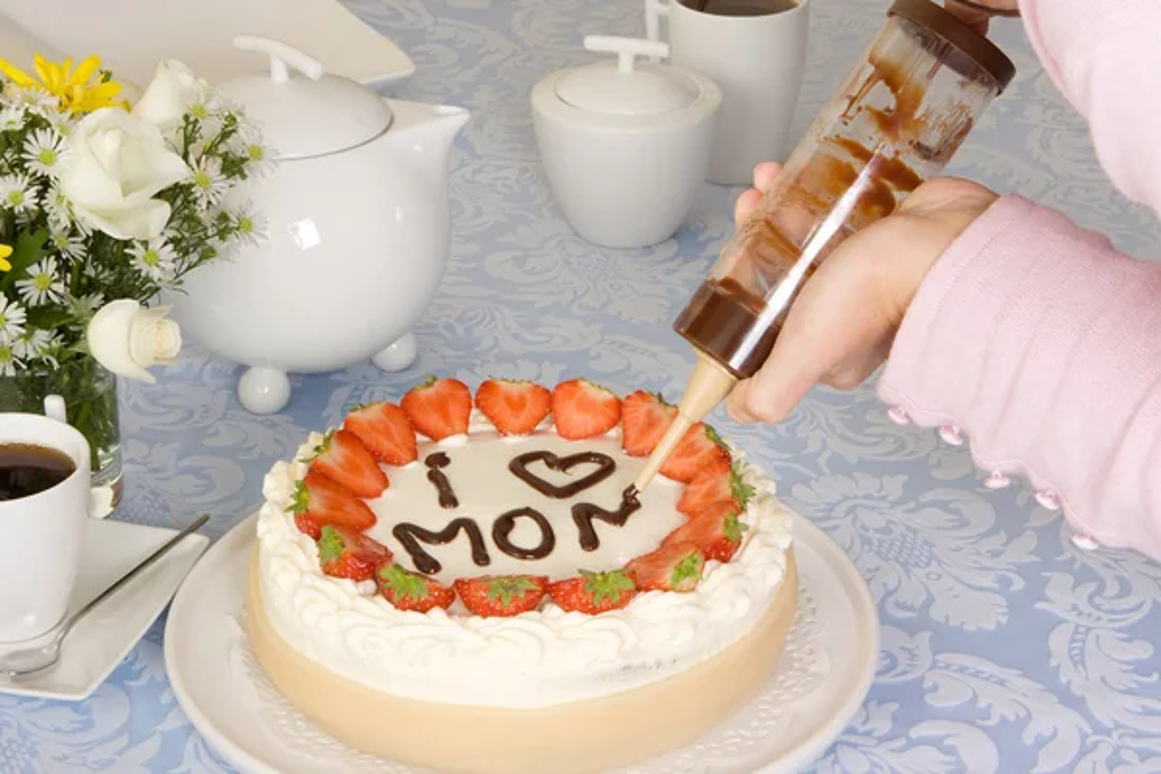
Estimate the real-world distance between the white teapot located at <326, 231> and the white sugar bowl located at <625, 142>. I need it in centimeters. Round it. 22 cm
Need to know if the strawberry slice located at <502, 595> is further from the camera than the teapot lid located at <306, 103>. No
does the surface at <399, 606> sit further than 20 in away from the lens Yes
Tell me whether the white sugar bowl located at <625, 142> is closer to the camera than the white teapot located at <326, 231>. No
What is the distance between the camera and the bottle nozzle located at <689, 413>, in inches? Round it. 36 in
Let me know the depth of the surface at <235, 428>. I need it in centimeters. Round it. 110 cm
